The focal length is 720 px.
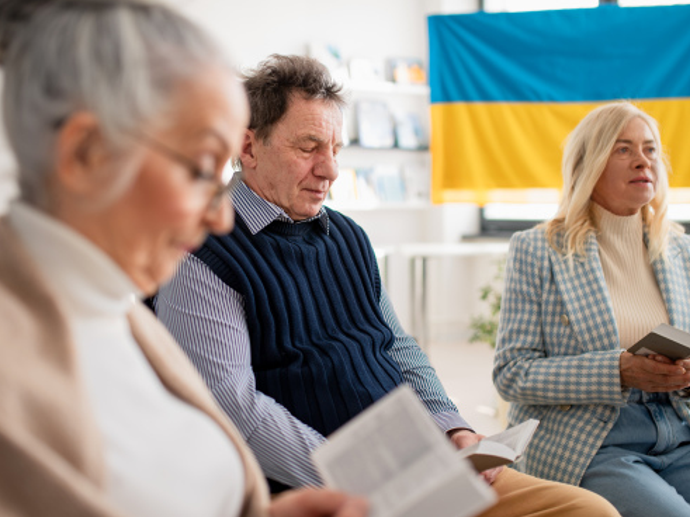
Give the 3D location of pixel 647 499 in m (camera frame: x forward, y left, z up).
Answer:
(1.57, -0.65, -0.52)

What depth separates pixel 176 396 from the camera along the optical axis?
0.85 meters

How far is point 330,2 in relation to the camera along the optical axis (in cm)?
553

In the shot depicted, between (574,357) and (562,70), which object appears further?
(562,70)

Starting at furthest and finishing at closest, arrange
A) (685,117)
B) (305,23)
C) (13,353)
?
(305,23) → (685,117) → (13,353)

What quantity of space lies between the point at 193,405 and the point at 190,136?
0.33m

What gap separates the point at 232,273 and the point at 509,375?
0.81 metres

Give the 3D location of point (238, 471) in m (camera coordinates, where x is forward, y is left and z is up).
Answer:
(0.86, 0.13, -0.25)

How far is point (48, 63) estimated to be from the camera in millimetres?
664

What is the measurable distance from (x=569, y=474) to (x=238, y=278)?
36.6 inches

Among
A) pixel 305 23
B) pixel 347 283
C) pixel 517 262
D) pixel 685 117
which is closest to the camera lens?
pixel 347 283

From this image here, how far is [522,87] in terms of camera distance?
4.51 meters

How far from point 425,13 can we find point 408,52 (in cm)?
38

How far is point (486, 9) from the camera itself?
5935mm

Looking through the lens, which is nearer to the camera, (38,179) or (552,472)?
(38,179)

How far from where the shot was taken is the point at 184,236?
727mm

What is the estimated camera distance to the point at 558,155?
458 cm

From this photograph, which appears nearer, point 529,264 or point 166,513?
point 166,513

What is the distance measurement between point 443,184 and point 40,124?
13.3 ft

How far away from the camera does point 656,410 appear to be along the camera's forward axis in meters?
1.82

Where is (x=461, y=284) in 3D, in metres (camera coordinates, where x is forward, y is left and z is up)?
(5.97, -0.96, -0.21)

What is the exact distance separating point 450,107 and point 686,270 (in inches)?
104

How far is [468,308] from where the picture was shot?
598 centimetres
